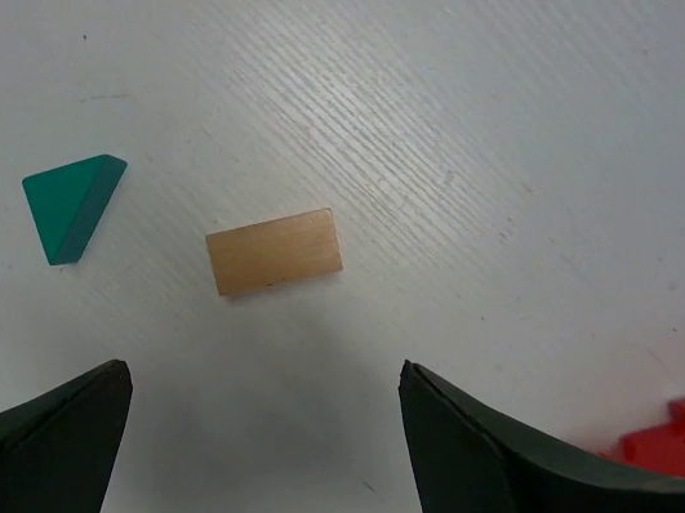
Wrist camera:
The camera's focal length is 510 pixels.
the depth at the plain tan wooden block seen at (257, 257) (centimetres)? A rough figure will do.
20

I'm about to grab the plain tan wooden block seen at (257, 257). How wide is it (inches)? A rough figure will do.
1

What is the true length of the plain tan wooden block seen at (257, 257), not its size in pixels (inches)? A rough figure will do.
2

